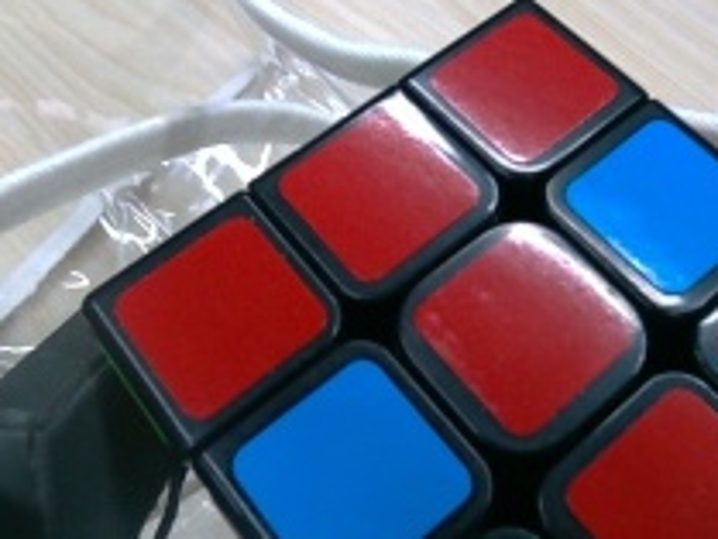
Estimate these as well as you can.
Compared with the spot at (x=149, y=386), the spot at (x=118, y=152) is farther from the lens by 0.084 m.
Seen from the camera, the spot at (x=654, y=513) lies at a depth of 0.050 m.
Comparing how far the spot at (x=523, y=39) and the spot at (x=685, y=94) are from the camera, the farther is the spot at (x=685, y=94).
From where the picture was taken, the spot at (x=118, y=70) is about 0.345 m away.
